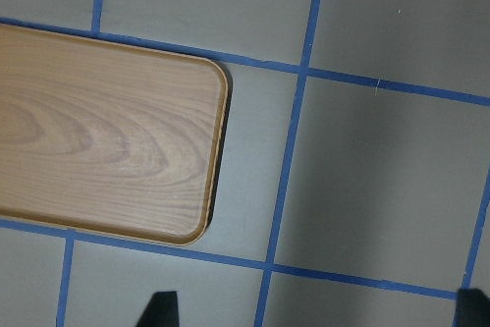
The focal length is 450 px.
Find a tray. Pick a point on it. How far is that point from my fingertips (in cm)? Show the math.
Where the fingertips would meet: pixel (313, 300), depth ≈ 16.0 cm
Tray: pixel (89, 136), depth ≈ 53.1 cm
Ahead = object depth - fingertip depth = 53.1 - 16.0 = 37.1 cm
Right of the fingertips ≈ -23.4 cm
Down from the fingertips ≈ -5.7 cm
Distance = √(ahead² + right² + down²) = √(37.1² + (-23.4)² + (-5.7)²) = 44.2 cm
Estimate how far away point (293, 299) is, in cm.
55.8
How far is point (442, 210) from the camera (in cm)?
54.5
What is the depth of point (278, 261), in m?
0.552
